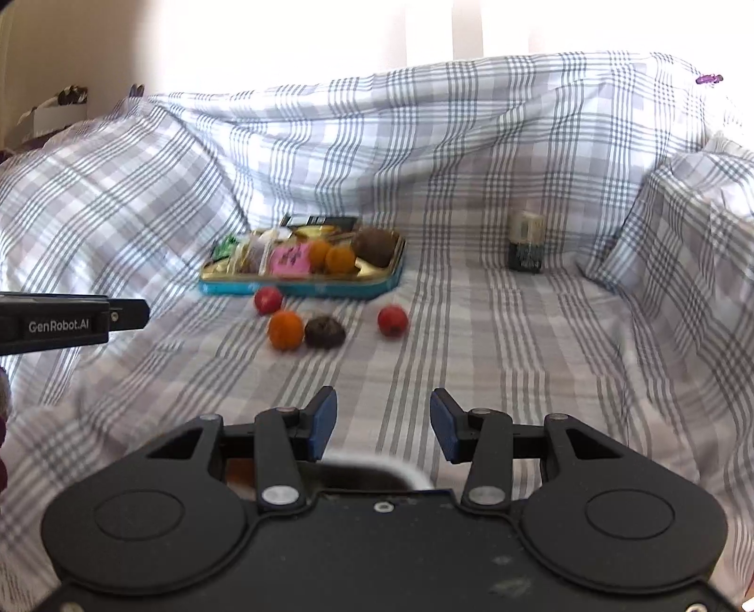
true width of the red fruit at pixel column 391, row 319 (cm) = 3.2
